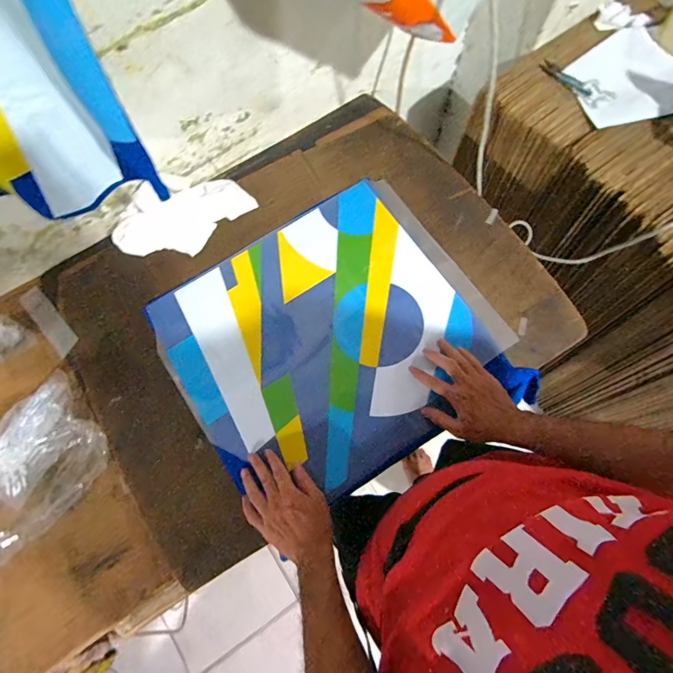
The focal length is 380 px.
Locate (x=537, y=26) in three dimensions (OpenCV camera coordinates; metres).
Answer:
(0.388, -0.598, 0.727)

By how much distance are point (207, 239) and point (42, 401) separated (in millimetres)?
398

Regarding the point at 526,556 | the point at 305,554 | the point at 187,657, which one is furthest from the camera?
the point at 187,657

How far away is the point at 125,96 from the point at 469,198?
0.605 metres

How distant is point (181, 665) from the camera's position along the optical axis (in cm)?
119.2

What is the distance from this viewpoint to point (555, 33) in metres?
0.812

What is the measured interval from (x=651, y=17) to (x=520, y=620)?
1107 millimetres

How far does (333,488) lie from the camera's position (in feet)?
1.891

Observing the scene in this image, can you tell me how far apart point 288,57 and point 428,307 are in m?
0.498

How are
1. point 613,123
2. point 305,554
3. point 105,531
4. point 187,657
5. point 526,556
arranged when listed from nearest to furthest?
point 526,556 → point 305,554 → point 105,531 → point 613,123 → point 187,657

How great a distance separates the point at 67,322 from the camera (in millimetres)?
690

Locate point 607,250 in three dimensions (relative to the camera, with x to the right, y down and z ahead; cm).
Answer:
(53.1, -16.9, 73.8)

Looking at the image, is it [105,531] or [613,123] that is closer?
[105,531]

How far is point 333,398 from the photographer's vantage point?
2.080 feet

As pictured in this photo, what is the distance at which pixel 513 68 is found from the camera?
74.6cm

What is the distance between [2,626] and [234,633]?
0.867 metres

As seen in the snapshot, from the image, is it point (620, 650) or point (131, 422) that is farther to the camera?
point (131, 422)

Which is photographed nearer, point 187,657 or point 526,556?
point 526,556

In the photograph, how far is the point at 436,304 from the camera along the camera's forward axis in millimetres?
659

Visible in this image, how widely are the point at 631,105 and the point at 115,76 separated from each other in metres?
0.888

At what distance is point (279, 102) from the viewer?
727 millimetres

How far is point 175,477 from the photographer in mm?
620

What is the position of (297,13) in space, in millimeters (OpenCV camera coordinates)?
(-61, -513, 599)
